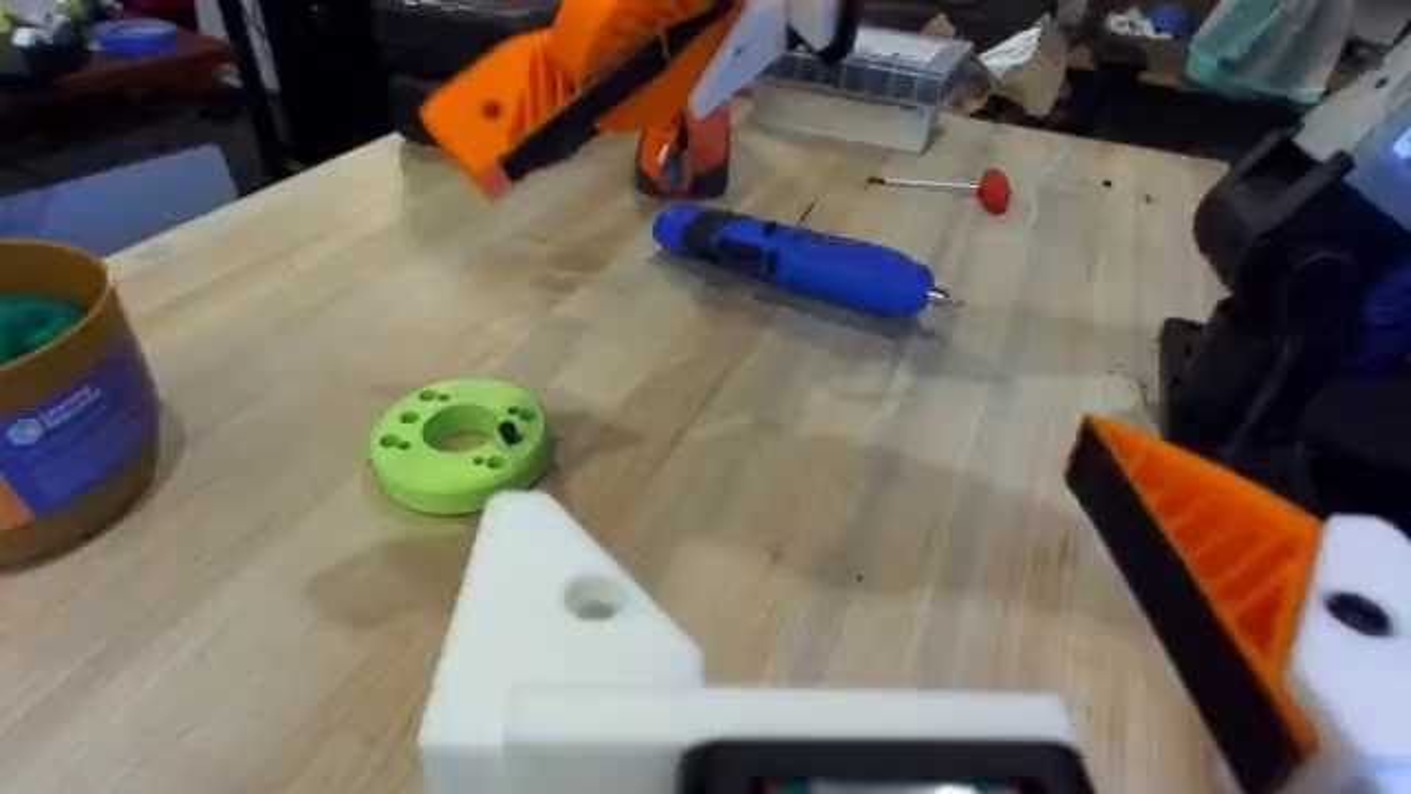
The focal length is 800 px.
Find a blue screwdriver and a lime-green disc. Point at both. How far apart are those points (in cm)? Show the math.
Blue screwdriver: pixel (845, 272), depth ~ 53.2 cm
Lime-green disc: pixel (457, 448), depth ~ 42.1 cm
Difference across the image ~ 25.0 cm
Depth difference = 53.2 - 42.1 = 11.1 cm
Total distance = sqrt(difference across the image**2 + depth difference**2) = sqrt(25.0**2 + 11.1**2) = 27.4 cm
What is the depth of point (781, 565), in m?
0.37
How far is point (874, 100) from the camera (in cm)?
78.7
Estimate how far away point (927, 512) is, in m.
0.40
